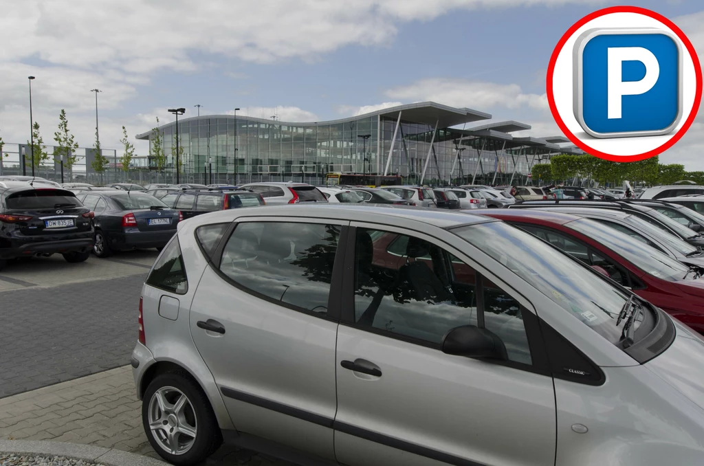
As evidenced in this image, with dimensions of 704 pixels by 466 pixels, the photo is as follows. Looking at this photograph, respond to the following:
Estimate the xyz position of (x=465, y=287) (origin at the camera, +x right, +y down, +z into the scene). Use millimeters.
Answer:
(521, 252, 2564)

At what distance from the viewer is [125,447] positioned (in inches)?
144

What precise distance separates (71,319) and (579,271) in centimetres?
609

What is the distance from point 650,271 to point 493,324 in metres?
2.92

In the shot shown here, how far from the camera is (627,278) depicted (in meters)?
4.59

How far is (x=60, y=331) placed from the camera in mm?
6277

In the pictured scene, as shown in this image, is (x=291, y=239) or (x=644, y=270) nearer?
(x=291, y=239)

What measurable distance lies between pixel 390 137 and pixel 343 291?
63762 millimetres

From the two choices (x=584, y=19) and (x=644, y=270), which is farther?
(x=584, y=19)

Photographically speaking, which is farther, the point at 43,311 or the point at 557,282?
the point at 43,311

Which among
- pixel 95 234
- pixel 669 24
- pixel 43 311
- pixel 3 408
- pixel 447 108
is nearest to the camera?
pixel 3 408

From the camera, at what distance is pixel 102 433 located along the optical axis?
385cm

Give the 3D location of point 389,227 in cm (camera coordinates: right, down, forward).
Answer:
(19, -3, 280)

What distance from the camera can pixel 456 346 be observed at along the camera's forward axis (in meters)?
2.31

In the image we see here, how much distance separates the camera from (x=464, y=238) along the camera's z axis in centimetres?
269

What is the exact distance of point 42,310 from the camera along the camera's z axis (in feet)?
23.9

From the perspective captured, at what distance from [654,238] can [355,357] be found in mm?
4816

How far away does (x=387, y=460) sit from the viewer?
2.57m

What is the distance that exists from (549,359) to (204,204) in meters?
13.1

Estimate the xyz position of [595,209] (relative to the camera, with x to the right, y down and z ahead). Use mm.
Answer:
(2996, -292, 6867)

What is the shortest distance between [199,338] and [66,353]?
3.09 m

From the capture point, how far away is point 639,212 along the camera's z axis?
8109 millimetres

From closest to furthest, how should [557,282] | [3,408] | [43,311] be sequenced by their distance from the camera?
1. [557,282]
2. [3,408]
3. [43,311]
